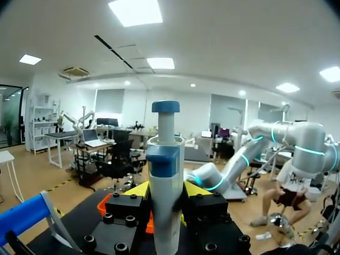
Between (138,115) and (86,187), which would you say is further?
(138,115)

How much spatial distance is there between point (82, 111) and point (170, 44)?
16.175ft

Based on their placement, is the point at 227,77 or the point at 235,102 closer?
the point at 227,77

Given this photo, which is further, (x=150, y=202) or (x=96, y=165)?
(x=96, y=165)

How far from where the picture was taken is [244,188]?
2.232 meters

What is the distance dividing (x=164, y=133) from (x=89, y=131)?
2473mm

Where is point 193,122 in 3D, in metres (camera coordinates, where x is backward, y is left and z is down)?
(-5.150, -0.905, -0.197)

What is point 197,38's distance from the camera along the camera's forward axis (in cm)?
177.7

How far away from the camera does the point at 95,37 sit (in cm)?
162.0

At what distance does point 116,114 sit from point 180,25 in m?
4.706

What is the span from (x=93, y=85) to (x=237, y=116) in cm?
619.7

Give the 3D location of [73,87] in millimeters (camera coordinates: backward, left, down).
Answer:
(-4271, 4000, -1723)

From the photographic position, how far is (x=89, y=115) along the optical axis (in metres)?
2.989

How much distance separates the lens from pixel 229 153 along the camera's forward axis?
4.491 metres

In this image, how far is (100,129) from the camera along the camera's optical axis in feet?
15.991

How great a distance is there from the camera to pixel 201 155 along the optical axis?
2.039 m

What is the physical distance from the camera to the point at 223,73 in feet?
10.273
